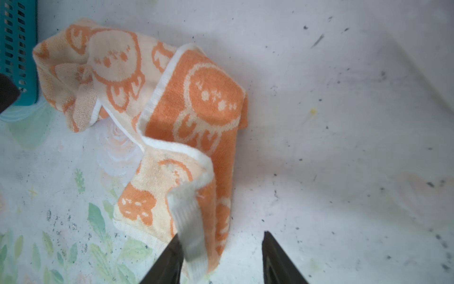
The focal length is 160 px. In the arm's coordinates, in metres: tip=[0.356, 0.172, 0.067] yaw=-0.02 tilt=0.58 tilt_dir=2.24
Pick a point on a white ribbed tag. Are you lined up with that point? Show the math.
White ribbed tag: pixel (189, 221)
Going straight down, the gripper lands at: (245, 205)
Gap right in the picture ≈ -0.012 m
Gap up in the picture ≈ 0.014 m (measured parallel to the ground, though from here the point appears below the landing spot)
Picture right, in the arm's axes = (cos(yaw), sin(yaw)) = (cos(-0.02), sin(-0.02)) = (1.000, -0.020)
Picture up, in the arm's axes = (-sin(yaw), cos(yaw)) = (0.020, 1.000)
Move = gap right × picture right + gap up × picture up = -0.012 × (1.000, -0.020) + 0.014 × (0.020, 1.000) = (-0.012, 0.014) m
Target = tip + move = (0.356, 0.172) + (-0.012, 0.014) = (0.344, 0.186) m
Distance to move = √((-0.012)² + 0.014²) = 0.018 m
Lined up (within 0.02 m)? 0.018 < 0.02, so yes
